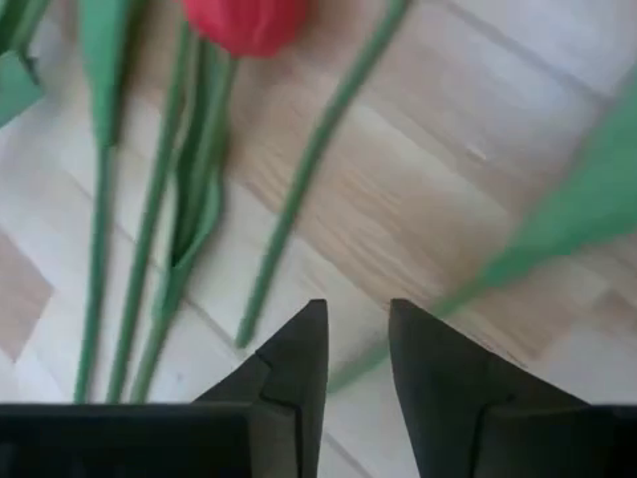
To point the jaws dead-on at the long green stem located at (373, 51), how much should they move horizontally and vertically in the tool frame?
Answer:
You'd move 0.006m to the right and 0.063m up.
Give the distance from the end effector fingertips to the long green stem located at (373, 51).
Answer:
Approximately 0.075m.
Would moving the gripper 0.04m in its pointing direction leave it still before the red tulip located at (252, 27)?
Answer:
Nope.
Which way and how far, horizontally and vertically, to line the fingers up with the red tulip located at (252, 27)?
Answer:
Just 0.027m to the left and 0.069m up.
